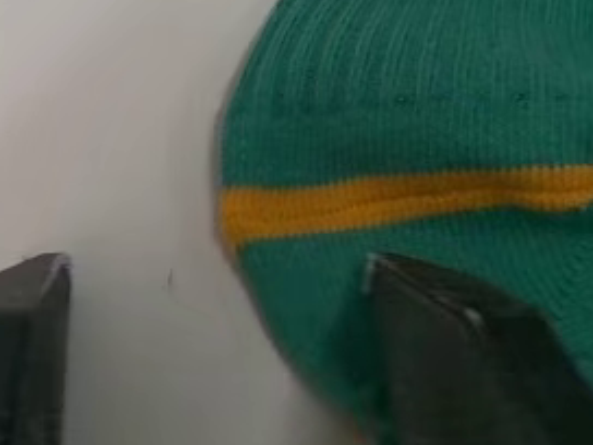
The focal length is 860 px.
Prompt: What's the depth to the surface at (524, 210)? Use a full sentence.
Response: The distance between the lens and the surface at (524, 210) is 10.4 cm.

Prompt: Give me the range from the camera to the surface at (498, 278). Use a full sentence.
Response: In camera coordinates, the surface at (498, 278) has a depth of 10.3 cm.

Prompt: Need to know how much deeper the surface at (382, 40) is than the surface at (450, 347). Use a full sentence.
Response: Taking the surface at (450, 347) as the reference, the surface at (382, 40) is farther away by 3.0 cm.

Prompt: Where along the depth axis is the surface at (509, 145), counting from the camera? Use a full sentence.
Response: The range from the camera to the surface at (509, 145) is 10.2 cm.

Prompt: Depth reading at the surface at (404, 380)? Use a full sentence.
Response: From where the picture was taken, the surface at (404, 380) is about 8.9 cm away.

